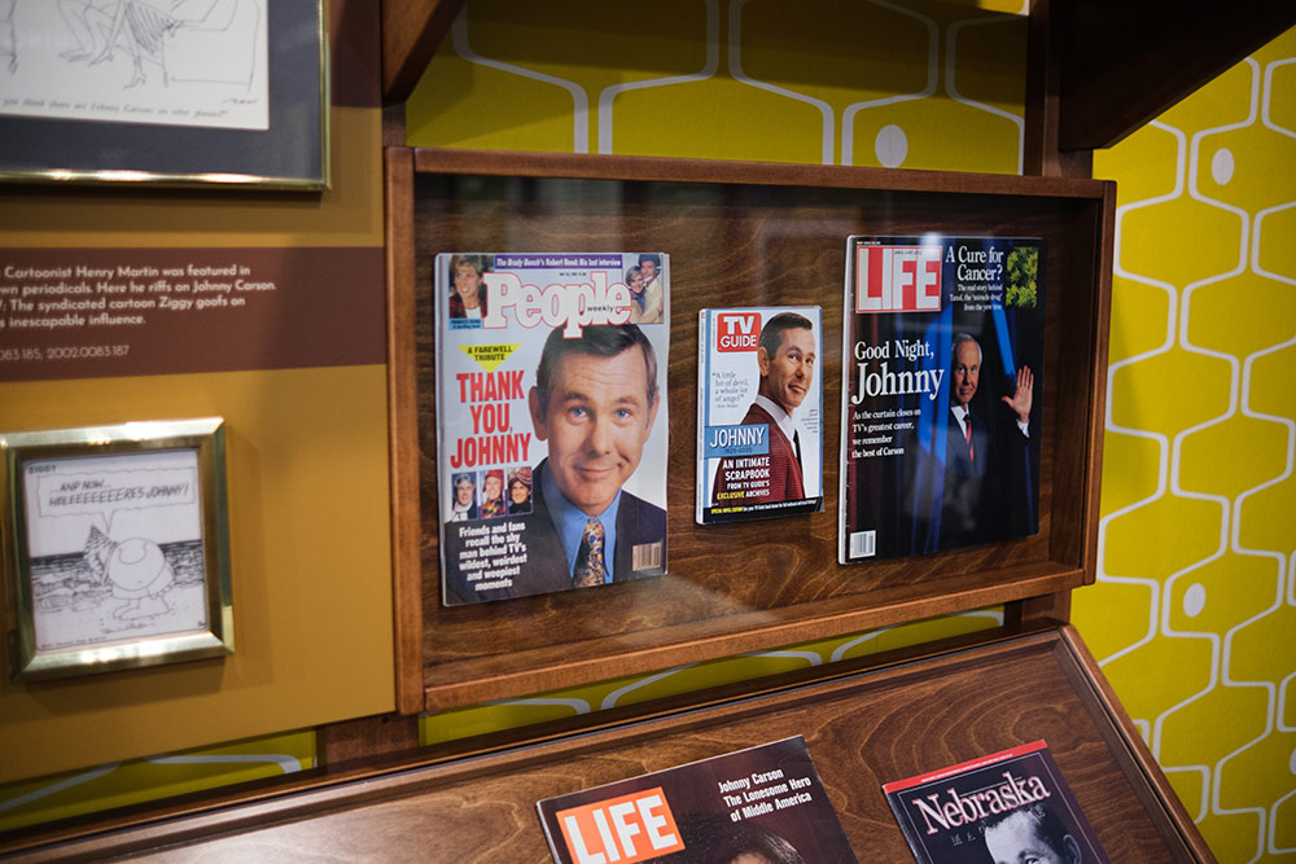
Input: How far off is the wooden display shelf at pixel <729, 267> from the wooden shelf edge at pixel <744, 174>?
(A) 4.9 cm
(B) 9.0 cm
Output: B
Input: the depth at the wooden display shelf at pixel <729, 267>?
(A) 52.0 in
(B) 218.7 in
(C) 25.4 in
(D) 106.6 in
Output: A
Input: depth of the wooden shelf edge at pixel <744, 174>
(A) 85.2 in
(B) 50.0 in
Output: B
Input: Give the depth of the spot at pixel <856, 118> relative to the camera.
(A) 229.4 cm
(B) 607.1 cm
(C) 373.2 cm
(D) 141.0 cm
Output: D
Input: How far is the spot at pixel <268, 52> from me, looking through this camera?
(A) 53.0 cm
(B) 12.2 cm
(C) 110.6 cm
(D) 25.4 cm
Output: C
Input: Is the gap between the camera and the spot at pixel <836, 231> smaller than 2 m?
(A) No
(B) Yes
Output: B
